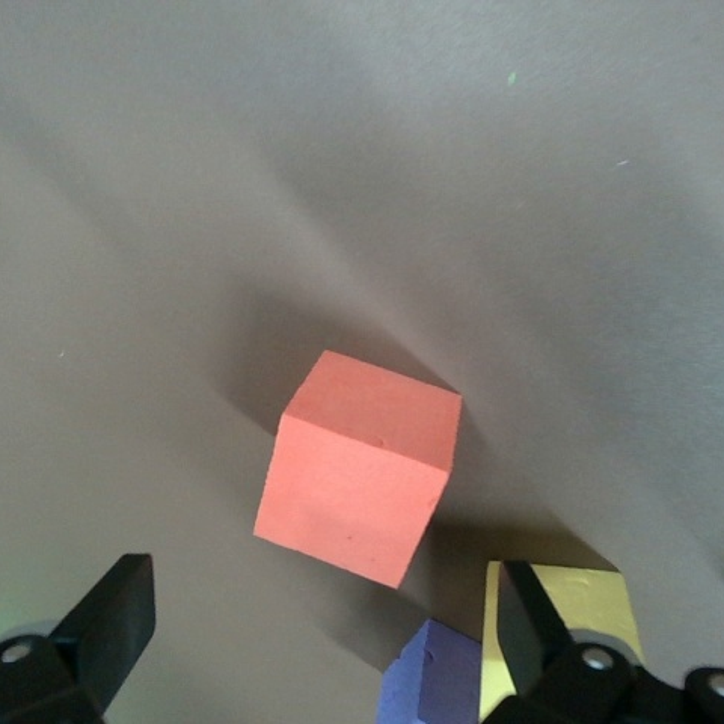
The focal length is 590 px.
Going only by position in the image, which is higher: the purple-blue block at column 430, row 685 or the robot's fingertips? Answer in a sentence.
The robot's fingertips are higher in the image.
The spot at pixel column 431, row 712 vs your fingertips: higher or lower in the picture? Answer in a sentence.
The spot at pixel column 431, row 712 is lower in the picture.
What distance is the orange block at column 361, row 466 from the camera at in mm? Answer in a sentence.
The orange block at column 361, row 466 is at a depth of 207 mm.
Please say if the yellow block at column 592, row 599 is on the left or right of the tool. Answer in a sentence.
With the gripper as reference, the yellow block at column 592, row 599 sits to the right.
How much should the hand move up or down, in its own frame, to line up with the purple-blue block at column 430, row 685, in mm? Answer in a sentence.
For the arm to point straight at the purple-blue block at column 430, row 685, its up/down shift in the end effector's frame is 98 mm down.
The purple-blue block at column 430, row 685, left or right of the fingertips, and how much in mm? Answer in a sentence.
The left/right displacement of the purple-blue block at column 430, row 685 relative to the tool tip is 42 mm right.
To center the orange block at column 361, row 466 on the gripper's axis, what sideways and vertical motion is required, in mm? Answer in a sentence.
The alignment correction needed for the orange block at column 361, row 466 in the end effector's frame is 9 mm right and 24 mm up.
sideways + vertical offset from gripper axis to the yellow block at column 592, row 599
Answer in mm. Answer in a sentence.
In the end effector's frame, pointing the fingers straight at the yellow block at column 592, row 599 calls for a shift of 113 mm right and 50 mm down.
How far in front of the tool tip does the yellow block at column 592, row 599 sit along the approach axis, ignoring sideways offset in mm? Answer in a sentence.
Counting only the direction the gripper points, the yellow block at column 592, row 599 is ahead of the jaw tips by 93 mm.
